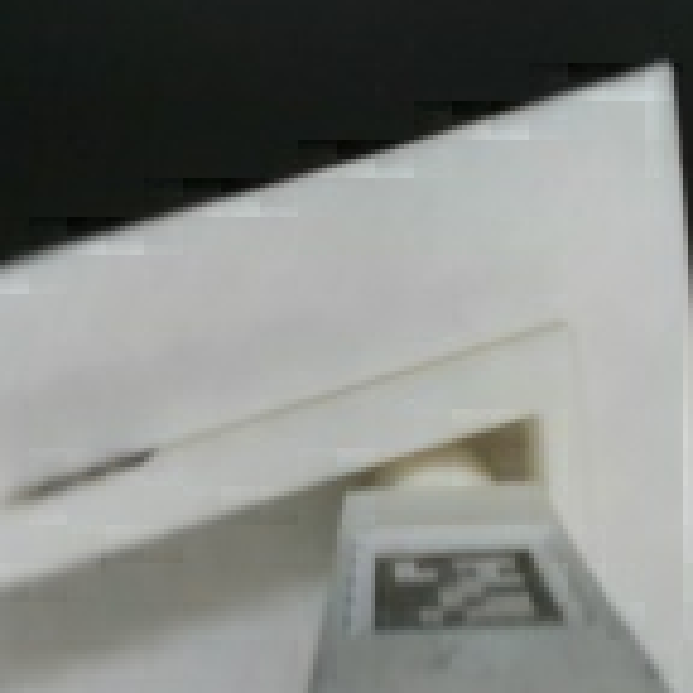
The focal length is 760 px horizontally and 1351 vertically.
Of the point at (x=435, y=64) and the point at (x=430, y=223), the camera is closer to the point at (x=430, y=223).
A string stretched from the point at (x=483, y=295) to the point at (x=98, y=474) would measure 64 mm.
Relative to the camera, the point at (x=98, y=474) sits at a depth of 127 mm.
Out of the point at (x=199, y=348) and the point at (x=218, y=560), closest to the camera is the point at (x=199, y=348).
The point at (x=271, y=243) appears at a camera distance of 123 mm.
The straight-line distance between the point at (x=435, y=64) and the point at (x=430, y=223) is 34 mm.
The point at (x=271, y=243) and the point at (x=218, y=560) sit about 45 mm from each other.
